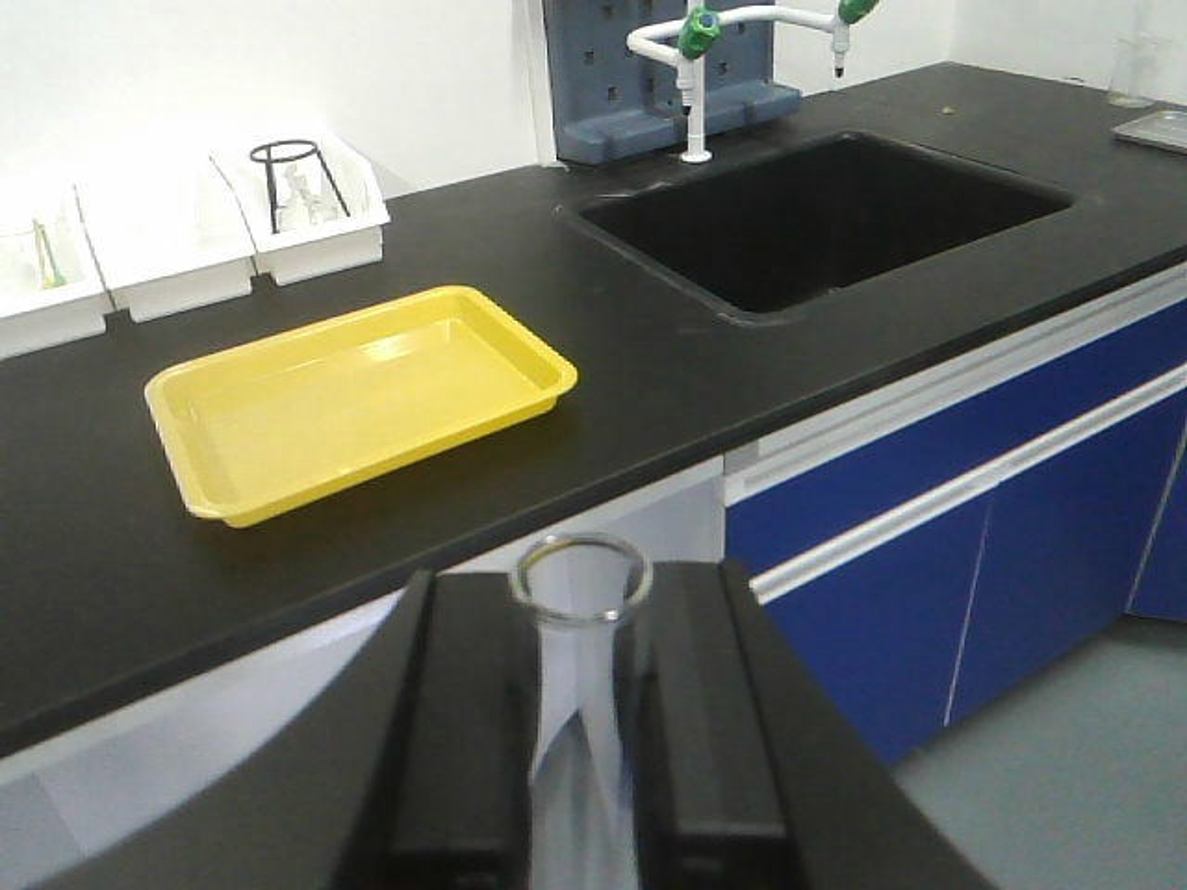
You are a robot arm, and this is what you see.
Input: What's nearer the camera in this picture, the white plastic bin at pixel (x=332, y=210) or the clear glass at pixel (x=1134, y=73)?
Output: The white plastic bin.
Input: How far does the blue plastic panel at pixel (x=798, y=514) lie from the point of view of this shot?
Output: 91.0 centimetres.
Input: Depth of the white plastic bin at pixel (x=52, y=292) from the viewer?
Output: 95.9 centimetres.
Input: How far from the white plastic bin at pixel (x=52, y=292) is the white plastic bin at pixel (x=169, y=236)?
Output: 25.2 centimetres.
